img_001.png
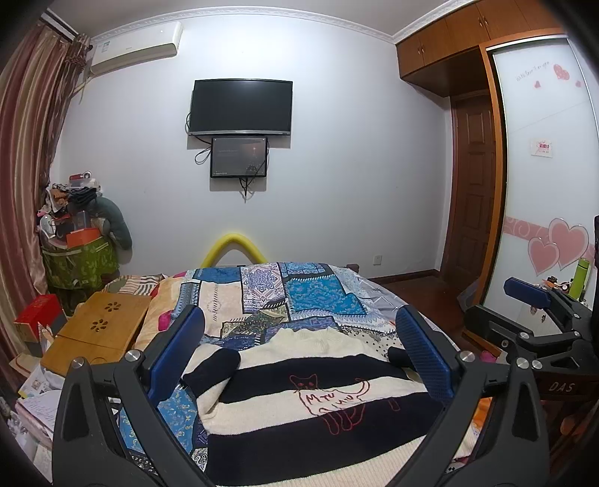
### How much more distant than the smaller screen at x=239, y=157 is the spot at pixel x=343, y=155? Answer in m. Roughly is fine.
0.3 metres

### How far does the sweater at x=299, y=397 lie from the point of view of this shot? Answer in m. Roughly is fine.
0.3 metres

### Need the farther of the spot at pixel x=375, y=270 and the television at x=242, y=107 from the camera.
the spot at pixel x=375, y=270

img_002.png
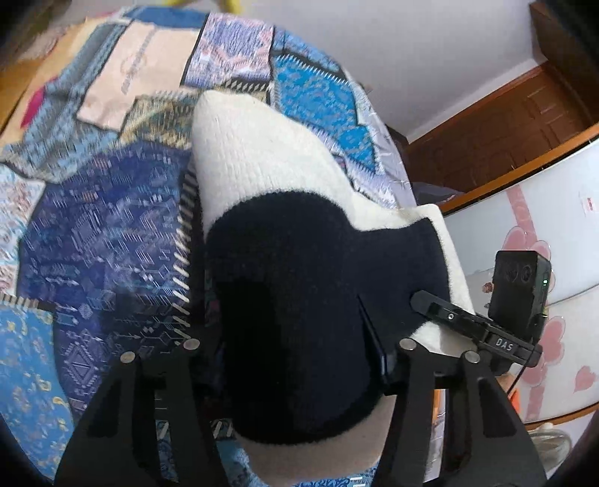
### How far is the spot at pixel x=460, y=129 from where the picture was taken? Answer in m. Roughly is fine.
1.5 metres

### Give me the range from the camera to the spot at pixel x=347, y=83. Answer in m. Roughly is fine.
0.5 metres

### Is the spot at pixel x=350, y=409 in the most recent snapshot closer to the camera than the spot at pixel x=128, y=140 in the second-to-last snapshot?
yes

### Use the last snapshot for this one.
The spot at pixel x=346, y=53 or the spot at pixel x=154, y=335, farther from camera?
the spot at pixel x=346, y=53

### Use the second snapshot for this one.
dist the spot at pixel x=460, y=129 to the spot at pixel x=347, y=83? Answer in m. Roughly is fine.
1.8 metres

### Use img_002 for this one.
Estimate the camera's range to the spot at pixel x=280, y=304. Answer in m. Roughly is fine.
0.1 metres

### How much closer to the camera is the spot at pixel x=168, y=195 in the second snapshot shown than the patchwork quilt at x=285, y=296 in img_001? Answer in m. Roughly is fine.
0.6 metres

